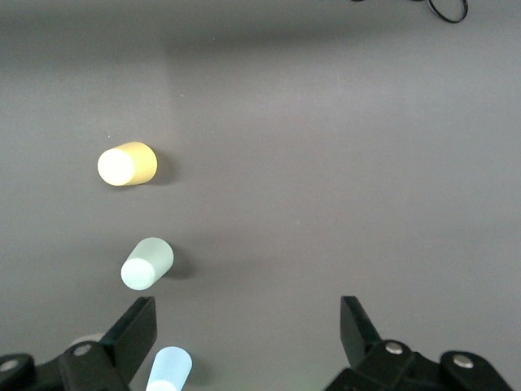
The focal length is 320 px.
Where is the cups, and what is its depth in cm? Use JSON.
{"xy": [147, 262], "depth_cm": 50.4}
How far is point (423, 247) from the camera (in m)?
0.608
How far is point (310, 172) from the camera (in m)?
0.575
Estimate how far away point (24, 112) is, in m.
0.542
